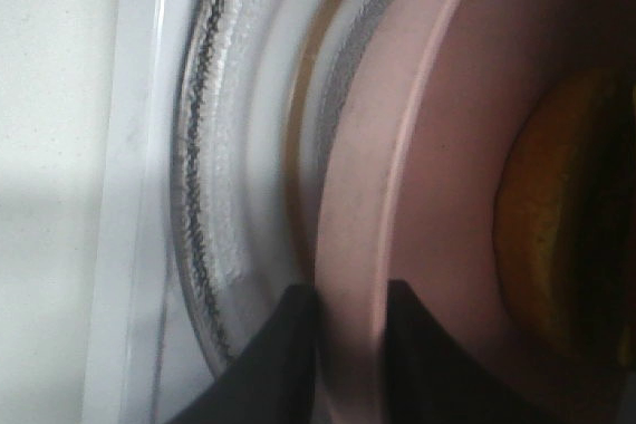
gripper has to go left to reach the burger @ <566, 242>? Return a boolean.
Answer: false
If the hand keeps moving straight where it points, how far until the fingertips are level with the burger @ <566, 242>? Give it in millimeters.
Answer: Close to 55 millimeters.
